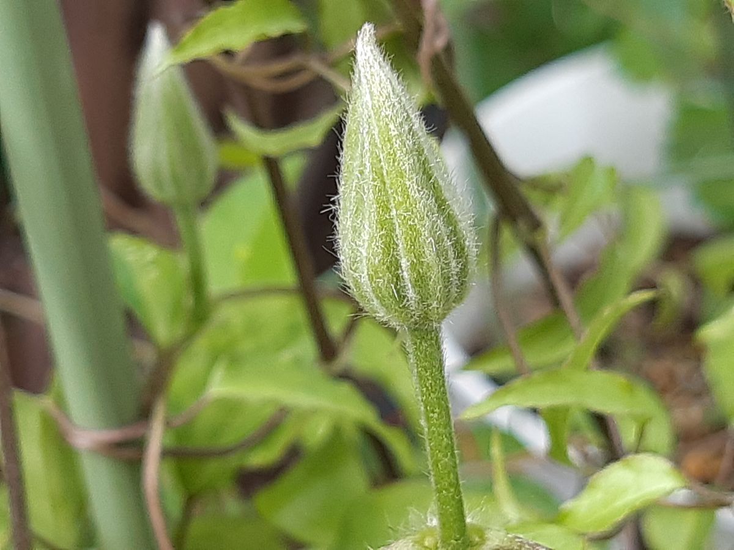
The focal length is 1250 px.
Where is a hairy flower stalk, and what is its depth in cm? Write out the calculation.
Pixel: (174, 151)
Opposite edges: (151, 25), (202, 318)
Size in the image = √((202 − 151)² + (318 − 25)²) = 297 px
True size ≈ 3.6 cm
Depth = focal length × true size ÷ size in the image = 1250 × 3.6 ÷ 297 = 15.2 cm
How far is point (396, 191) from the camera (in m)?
0.103
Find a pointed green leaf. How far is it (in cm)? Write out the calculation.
Pixel: (587, 398)
Opposite edges: (470, 407), (667, 411)
Size in the image = √((667 − 470)² + (411 − 407)²) = 197 px
True size ≈ 2.0 cm
Depth = focal length × true size ÷ size in the image = 1250 × 2.0 ÷ 197 = 12.7 cm
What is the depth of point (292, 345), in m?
0.174
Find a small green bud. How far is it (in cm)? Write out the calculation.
Pixel: (399, 204)
Opposite edges: (366, 25), (421, 327)
Size in the image = √((421 − 366)² + (327 − 25)²) = 307 px
True size ≈ 2.5 cm
Depth = focal length × true size ÷ size in the image = 1250 × 2.5 ÷ 307 = 10.2 cm
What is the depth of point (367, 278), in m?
0.104
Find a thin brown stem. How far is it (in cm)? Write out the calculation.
Pixel: (138, 453)
Opposite edges: (67, 442), (279, 425)
Size in the image = √((279 − 67)² + (442 − 425)²) = 213 px
True size ≈ 2.3 cm
Depth = focal length × true size ÷ size in the image = 1250 × 2.3 ÷ 213 = 13.5 cm
